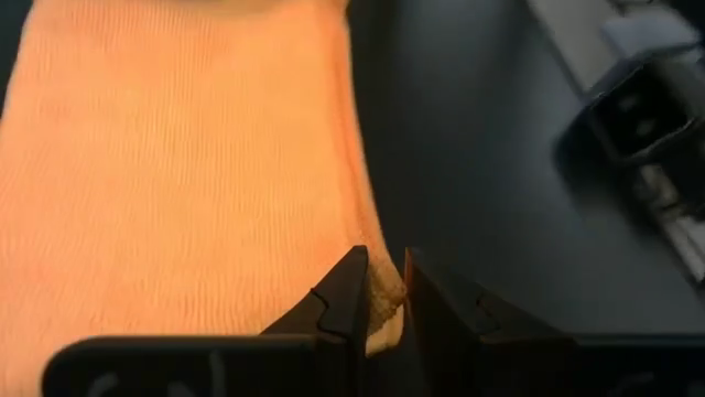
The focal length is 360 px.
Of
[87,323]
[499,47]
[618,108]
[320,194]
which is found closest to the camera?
[87,323]

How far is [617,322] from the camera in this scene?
0.169 m

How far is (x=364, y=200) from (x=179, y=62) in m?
0.115

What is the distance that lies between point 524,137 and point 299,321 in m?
0.195

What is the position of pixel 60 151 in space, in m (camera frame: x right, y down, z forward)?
(-0.123, -0.021, 0.147)

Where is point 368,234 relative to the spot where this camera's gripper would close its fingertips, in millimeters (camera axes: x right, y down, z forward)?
(-4, -5, 44)

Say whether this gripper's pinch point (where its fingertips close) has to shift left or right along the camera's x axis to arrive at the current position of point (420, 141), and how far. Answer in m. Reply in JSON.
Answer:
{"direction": "right", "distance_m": 0.026}

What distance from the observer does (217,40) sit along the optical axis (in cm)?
18.6

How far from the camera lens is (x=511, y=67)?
0.779 feet

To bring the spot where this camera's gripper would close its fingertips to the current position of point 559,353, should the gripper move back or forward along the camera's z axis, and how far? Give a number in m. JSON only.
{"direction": "back", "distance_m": 0.071}

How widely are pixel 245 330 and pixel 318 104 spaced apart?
4.45 inches

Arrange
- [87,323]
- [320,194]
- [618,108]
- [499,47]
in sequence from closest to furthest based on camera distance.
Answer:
[87,323] → [320,194] → [618,108] → [499,47]

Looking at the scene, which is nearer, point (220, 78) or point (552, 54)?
point (220, 78)

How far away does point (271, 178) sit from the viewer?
160 mm

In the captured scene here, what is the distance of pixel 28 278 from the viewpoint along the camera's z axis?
0.125 m

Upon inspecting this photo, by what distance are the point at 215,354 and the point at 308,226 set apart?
118 millimetres

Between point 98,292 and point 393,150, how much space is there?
143mm

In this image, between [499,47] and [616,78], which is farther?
[499,47]

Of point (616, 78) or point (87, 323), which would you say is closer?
point (87, 323)

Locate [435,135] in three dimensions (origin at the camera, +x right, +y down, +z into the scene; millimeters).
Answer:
(45, -38, 201)

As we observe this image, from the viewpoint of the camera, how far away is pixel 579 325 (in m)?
0.165

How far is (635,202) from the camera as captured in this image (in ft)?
0.668

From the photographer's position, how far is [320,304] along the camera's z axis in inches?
2.71

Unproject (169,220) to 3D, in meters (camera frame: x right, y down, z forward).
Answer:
(-0.075, 0.007, 0.143)

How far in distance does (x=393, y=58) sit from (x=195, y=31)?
11.4 centimetres

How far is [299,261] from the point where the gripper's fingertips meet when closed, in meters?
0.049

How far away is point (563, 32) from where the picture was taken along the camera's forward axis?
0.874ft
